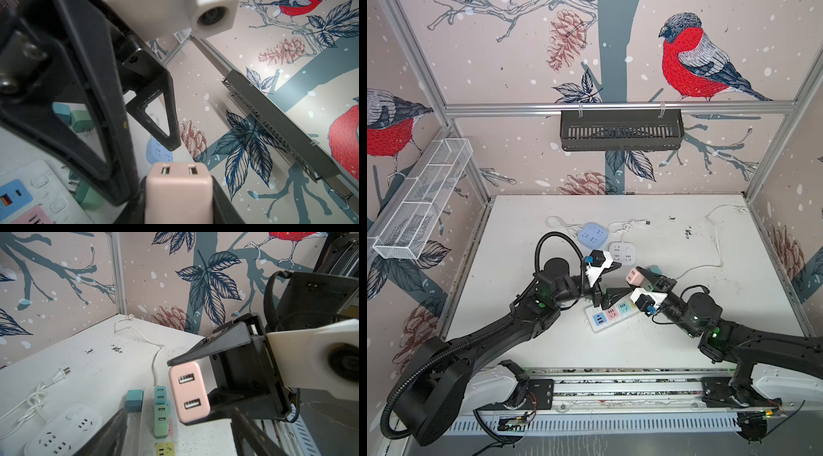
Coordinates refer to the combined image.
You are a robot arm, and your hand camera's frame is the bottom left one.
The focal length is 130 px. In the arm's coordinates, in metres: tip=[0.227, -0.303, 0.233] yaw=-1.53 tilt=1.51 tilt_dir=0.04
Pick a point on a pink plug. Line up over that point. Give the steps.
Pink plug: pixel (189, 393)
Spot straight below the gripper: (177, 414)
Error right in the image ≈ 0.008 m
Error up in the image ≈ 0.008 m
Image right, in the arm's axes = (cos(yaw), sin(yaw)) = (cos(-1.53), sin(-1.53)) = (0.041, -0.999)
Image up, in the arm's axes = (-sin(yaw), cos(yaw)) = (0.999, 0.041)
Move = error right · image right + error up · image up = 0.008 · (0.041, -0.999) + 0.008 · (0.999, 0.041) = (0.008, -0.008) m
New position = tip + move = (0.227, -0.303) + (0.008, -0.008) = (0.235, -0.311) m
Distance to move = √(0.008² + (-0.008)²) = 0.011 m
Lined up to begin with (within 0.02 m)? 0.011 < 0.02, so yes
